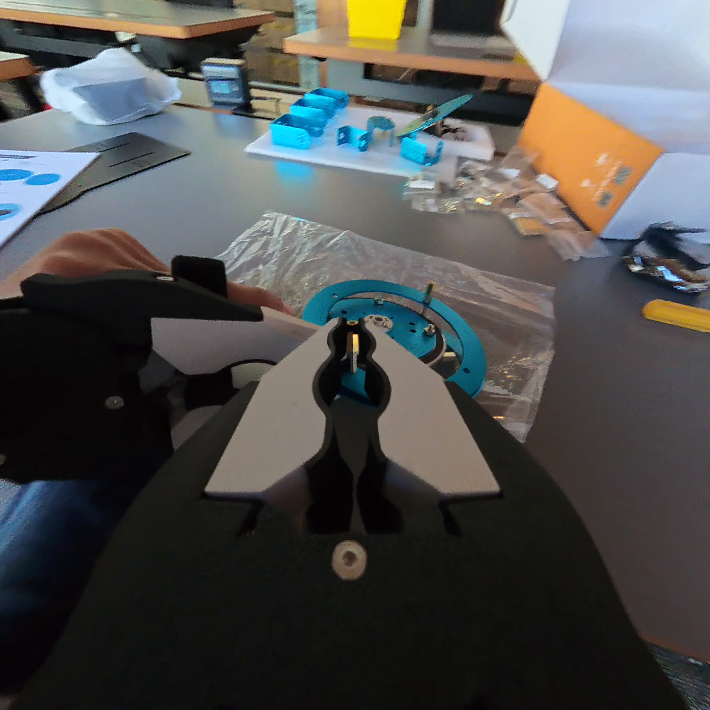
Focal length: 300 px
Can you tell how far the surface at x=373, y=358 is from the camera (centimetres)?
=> 10.6 centimetres
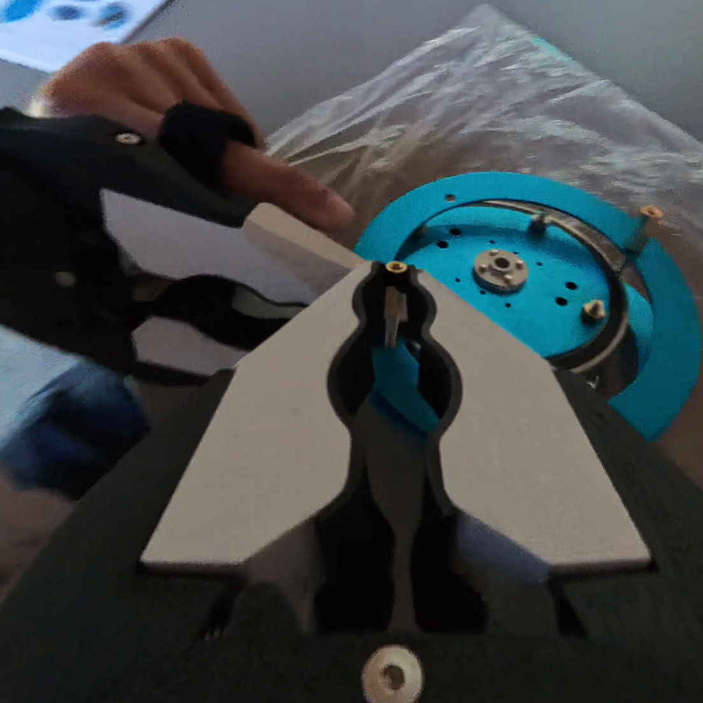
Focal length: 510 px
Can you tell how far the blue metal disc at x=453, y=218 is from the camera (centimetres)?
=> 19.5 centimetres
